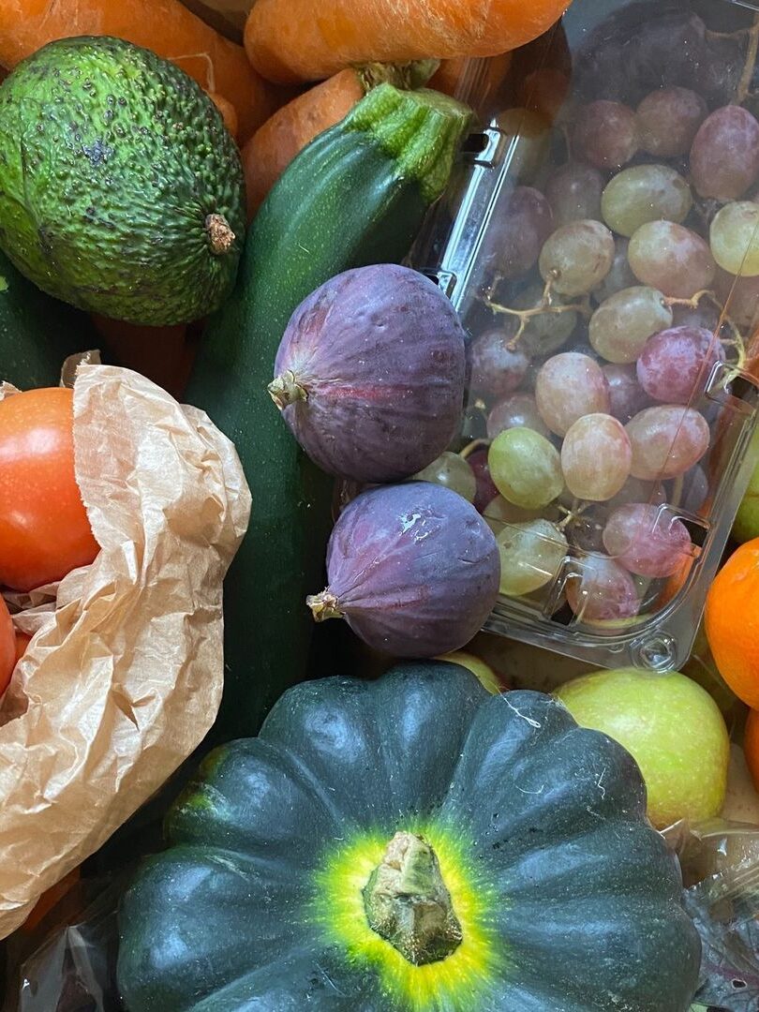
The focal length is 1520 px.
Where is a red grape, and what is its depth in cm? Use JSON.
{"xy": [517, 232], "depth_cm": 41.8}
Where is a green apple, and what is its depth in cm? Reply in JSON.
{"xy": [660, 736], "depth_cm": 40.0}
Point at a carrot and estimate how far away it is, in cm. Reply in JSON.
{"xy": [316, 121], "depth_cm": 41.5}
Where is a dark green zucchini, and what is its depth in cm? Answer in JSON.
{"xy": [247, 332], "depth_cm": 40.4}
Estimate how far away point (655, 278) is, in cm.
40.3
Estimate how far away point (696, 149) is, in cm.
40.9
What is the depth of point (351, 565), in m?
0.358
